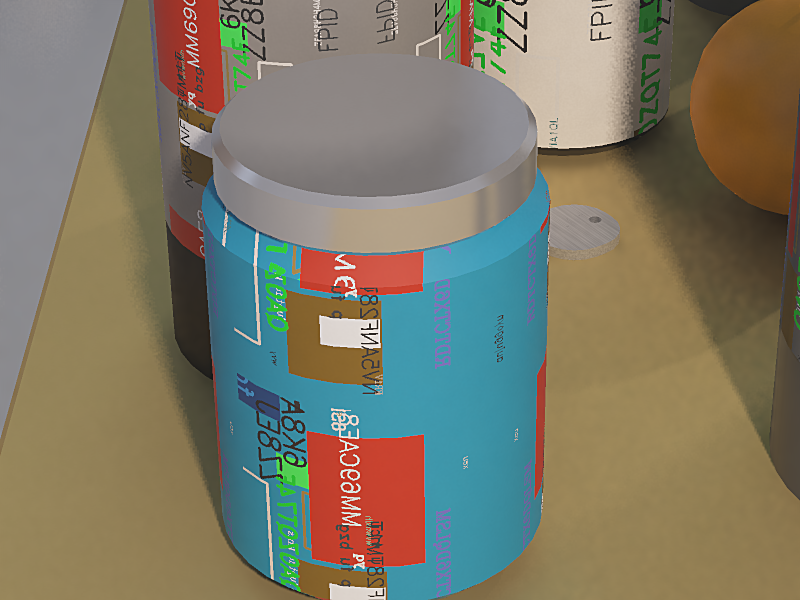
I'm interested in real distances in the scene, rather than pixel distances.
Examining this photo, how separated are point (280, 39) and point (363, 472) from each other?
11.7 cm

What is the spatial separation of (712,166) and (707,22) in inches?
5.82

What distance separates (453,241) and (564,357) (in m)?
0.154

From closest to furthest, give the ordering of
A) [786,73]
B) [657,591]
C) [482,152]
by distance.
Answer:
[482,152], [657,591], [786,73]

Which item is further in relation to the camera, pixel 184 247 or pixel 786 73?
pixel 786 73

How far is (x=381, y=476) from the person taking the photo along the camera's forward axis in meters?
0.533

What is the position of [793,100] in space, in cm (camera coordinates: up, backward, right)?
(5.9, -67.9, 11.7)

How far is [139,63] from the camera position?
2.692 feet

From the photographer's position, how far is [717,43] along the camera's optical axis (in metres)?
0.703

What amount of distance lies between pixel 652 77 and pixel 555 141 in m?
0.039

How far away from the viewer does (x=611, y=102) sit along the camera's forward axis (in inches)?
29.35

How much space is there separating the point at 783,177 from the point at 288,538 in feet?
0.723

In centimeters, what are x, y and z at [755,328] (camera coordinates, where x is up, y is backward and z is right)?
(-0.8, -66.6, 10.4)

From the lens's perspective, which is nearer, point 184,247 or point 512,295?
point 512,295

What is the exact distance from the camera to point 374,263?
1.662ft

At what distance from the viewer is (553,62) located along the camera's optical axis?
73.5 centimetres

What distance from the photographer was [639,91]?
0.750 m

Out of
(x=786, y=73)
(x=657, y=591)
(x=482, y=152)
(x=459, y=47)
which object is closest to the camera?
(x=482, y=152)

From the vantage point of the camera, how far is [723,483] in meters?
0.602

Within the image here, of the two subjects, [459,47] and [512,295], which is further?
[459,47]

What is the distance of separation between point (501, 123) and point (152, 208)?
228mm

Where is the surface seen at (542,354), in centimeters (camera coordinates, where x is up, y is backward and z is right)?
(-1.3, -55.0, 3.4)

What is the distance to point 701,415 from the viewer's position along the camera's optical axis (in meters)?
0.629
